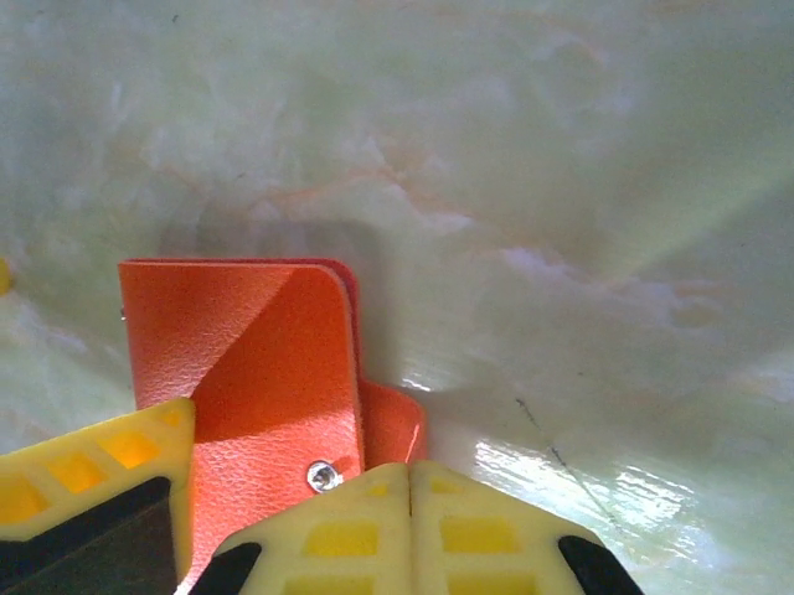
Can you confirm the orange folding card holder at pixel (246, 337) lies to the right of the end effector? Write 1 for yes and 0 for no. Answer: 0
Give the along-axis distance from the fingertip plane to the orange folding card holder at pixel (246, 337). (Unit: millimetres) Just the number. Answer: 32
Self-check: in my camera frame, up or down to aim at the orange folding card holder at pixel (246, 337)? Answer: up
